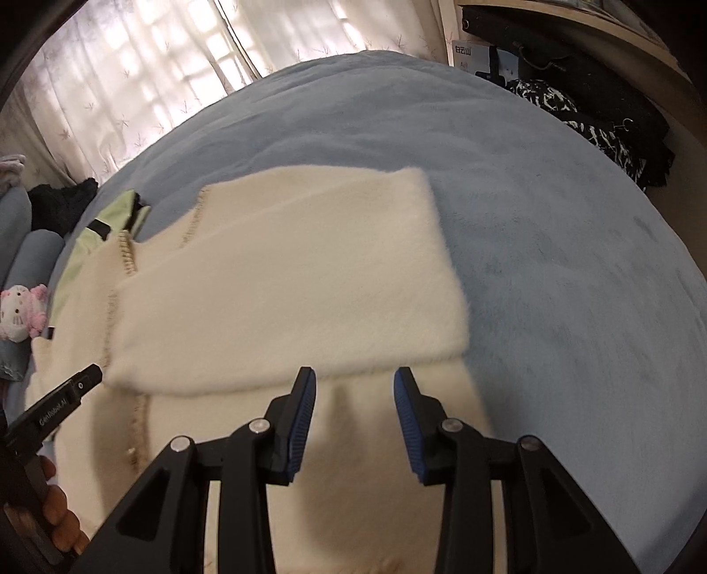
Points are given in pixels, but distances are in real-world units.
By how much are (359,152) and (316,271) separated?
18.8 cm

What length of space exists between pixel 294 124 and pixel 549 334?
1.527 feet

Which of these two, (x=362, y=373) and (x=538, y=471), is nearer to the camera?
(x=538, y=471)

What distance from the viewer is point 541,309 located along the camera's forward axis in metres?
0.151

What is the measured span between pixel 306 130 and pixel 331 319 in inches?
13.38

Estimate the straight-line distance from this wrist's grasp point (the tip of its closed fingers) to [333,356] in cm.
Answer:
3.5

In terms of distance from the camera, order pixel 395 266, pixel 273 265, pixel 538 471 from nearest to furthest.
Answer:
pixel 538 471 < pixel 395 266 < pixel 273 265

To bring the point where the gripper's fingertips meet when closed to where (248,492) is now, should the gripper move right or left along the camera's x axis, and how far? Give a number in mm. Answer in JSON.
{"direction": "left", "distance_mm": 27}

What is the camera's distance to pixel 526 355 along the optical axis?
0.458 ft

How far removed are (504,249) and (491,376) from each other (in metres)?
0.102

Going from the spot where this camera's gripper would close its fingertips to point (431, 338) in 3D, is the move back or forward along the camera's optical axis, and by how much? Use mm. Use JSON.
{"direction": "forward", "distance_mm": 23}

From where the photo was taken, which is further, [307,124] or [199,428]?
[307,124]

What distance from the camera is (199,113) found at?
0.740m

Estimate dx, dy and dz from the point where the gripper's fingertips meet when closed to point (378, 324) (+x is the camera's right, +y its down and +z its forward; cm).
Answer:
(1.3, -2.3, 3.5)

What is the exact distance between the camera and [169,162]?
46.7 cm

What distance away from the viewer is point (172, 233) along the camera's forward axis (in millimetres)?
298

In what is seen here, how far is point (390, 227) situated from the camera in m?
0.202

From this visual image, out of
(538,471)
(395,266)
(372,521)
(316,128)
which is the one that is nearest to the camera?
(538,471)

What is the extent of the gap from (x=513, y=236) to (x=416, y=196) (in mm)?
88

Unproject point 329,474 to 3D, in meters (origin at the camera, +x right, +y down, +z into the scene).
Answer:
(-0.014, 0.094, 0.126)

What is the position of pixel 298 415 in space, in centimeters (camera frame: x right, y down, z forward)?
(-1.9, 3.9, 8.6)

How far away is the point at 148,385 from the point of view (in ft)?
0.589

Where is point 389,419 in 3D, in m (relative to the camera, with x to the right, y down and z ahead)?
(0.019, 0.064, 0.137)

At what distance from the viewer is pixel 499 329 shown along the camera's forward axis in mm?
154

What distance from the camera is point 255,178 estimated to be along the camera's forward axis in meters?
0.286

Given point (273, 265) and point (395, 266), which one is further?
point (273, 265)

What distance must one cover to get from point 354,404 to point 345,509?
0.204ft
